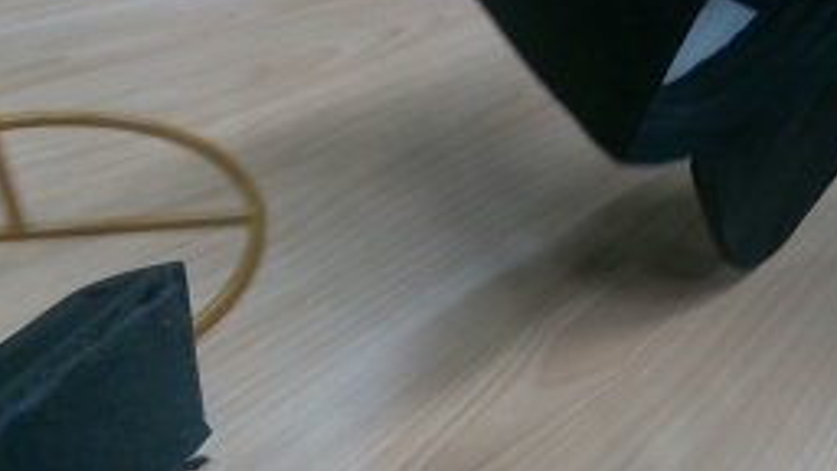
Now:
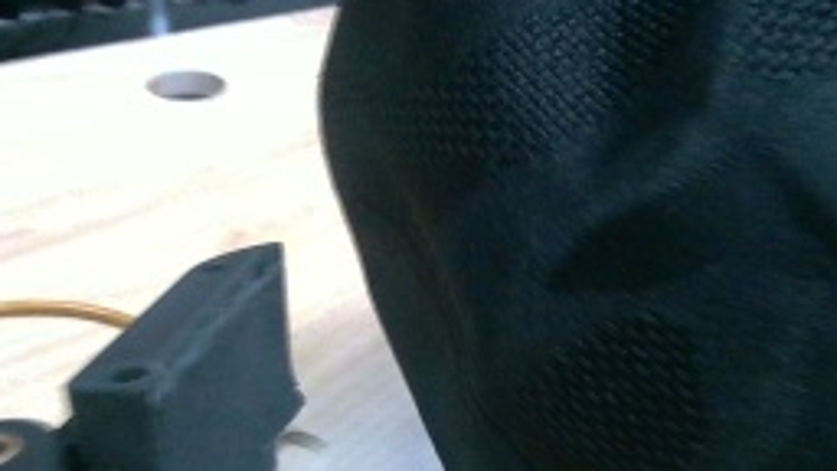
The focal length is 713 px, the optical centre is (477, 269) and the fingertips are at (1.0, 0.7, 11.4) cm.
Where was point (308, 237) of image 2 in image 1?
[334, 71]
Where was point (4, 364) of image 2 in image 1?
[50, 163]
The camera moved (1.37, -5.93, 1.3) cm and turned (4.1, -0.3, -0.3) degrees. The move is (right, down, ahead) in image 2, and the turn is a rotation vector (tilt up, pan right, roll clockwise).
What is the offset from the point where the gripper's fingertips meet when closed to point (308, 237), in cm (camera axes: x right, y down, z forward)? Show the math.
Match in image 1: (334, 71)
Lens distortion: small
Corrected for the turn = (334, 71) rotated by (-4.1, 0.3, 0.3) degrees = (341, 124)
Shift in y = 124 - 237 = -113 px
Pixels from centre = 124 - 269 = -145 px
Depth = (focal length * move down - pixels from centre * move ahead) / shift = (713 * (-5.93) - (-145) * 1.3) / (-113) = (-4228.09 - (-188.5)) / (-113) = -4039.59 / (-113) = 35.7 cm
Right of the camera = (x - centre x) * depth / focal length = (308 - 477) * 35.7 / 713 = -8.5 cm
Down from the camera = (y - centre y) * depth / focal length = (237 - 269) * 35.7 / 713 = -1.6 cm
From the fingertips = (right, down, depth) - fingertips = (-8.5, -1.6, 35.7) - (1.0, 0.7, 11.4) = (-9.5, -2.3, 24.3) cm
Between the fingers? no
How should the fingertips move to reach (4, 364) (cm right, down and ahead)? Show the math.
Match in image 1: (50, 163)
Lens distortion: small
Corrected for the turn = (50, 163) rotated by (-4.1, 0.3, 0.3) degrees = (59, 213)
Shift in y = 213 - 364 = -151 px
Pixels from centre = 213 - 269 = -56 px
Depth = (focal length * move down - pixels from centre * move ahead) / shift = (713 * (-5.93) - (-56) * 1.3) / (-151) = (-4228.09 - (-72.8)) / (-151) = -4155.29 / (-151) = 27.5 cm
Right of the camera: about -18.5 cm
Down from the camera: about 3.7 cm
From the fingertips = (right, down, depth) - fingertips = (-18.5, 3.7, 27.5) - (1.0, 0.7, 11.4) = (-19.5, 3.0, 16.1) cm
Between the fingers? no
